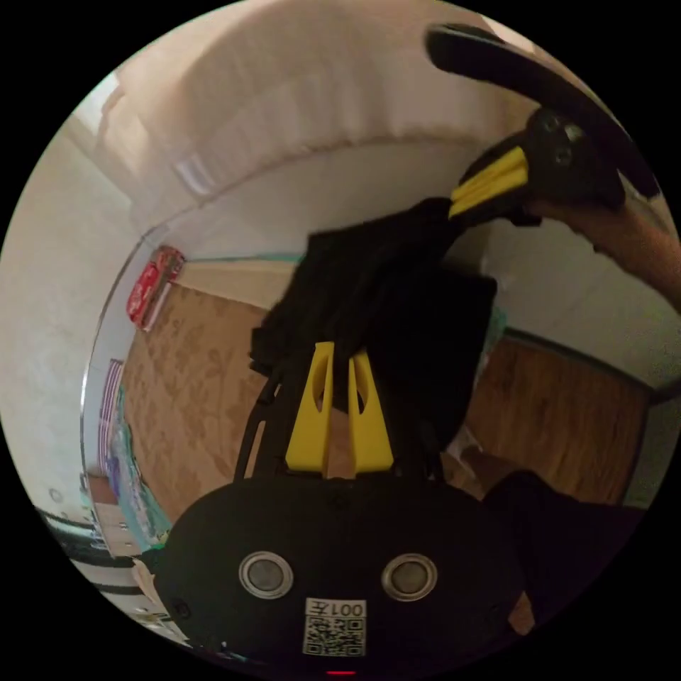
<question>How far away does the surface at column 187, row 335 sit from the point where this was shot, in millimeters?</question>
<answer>Its depth is about 730 millimeters.</answer>
